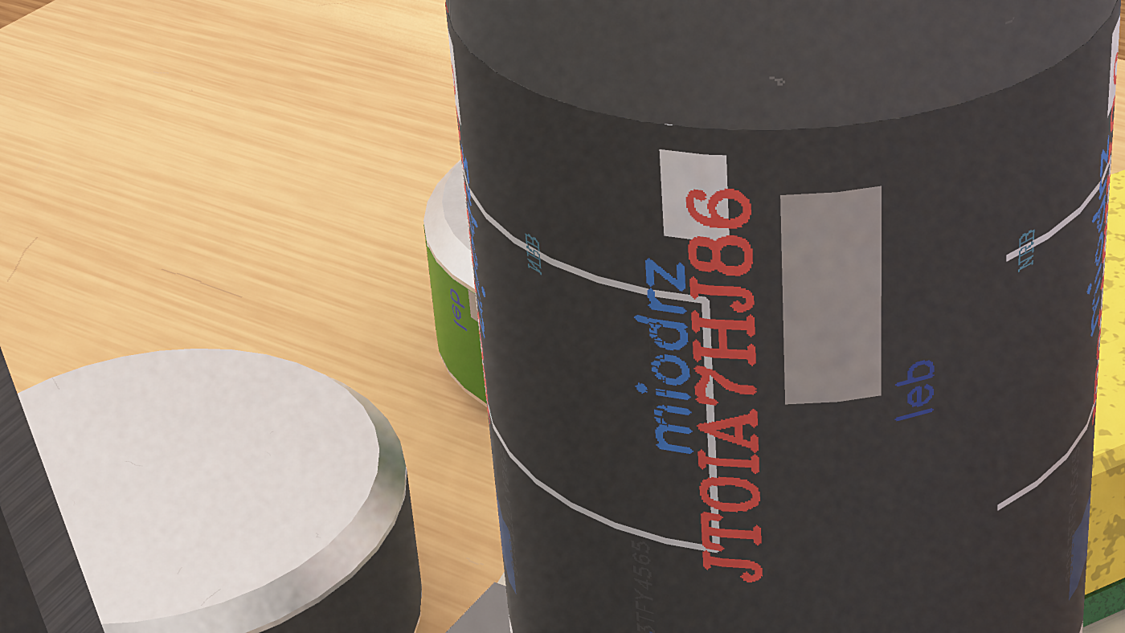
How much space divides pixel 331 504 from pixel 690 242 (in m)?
0.151

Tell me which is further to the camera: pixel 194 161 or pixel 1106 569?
pixel 194 161

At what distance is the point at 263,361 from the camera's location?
1.386 feet

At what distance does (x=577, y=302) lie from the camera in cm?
26.0

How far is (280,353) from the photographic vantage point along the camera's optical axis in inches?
19.29

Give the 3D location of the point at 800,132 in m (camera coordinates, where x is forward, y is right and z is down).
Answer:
(0.239, 0.024, -0.018)

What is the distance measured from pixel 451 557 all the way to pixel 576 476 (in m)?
0.157

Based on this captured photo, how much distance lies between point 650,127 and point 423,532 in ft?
0.672

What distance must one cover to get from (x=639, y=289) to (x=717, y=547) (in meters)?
0.034

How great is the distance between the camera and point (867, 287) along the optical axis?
24.9 centimetres

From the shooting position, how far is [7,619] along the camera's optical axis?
293mm

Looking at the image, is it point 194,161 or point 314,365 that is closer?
point 314,365

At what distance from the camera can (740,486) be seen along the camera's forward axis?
0.863 ft

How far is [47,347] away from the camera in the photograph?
498 millimetres

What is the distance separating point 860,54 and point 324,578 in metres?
0.168

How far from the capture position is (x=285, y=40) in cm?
61.7

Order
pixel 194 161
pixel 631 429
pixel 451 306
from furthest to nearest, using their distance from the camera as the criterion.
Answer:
pixel 194 161
pixel 451 306
pixel 631 429

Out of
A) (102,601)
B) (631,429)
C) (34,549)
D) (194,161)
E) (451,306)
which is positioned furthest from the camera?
(194,161)

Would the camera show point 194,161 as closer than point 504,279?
No

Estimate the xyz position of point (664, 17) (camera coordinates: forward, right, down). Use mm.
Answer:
(235, 10, -30)

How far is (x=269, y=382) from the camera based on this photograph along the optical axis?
1.367 ft

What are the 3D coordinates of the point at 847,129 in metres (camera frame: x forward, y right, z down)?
(0.238, 0.029, -0.019)

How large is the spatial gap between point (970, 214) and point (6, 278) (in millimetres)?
321
